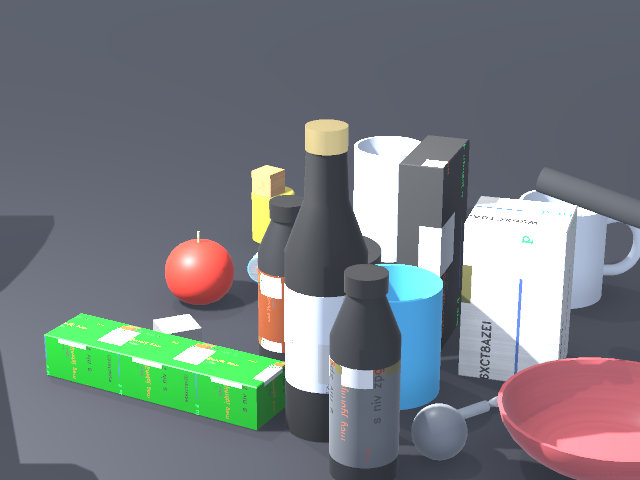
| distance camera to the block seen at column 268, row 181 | 1.4 m |
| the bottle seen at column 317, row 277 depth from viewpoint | 1.0 m |
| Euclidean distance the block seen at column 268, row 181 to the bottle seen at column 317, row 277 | 0.4 m |
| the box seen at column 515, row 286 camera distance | 1.1 m |
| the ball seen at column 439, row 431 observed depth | 1.0 m |
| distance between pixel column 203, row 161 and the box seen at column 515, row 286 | 0.6 m |
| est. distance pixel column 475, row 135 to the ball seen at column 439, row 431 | 0.8 m |
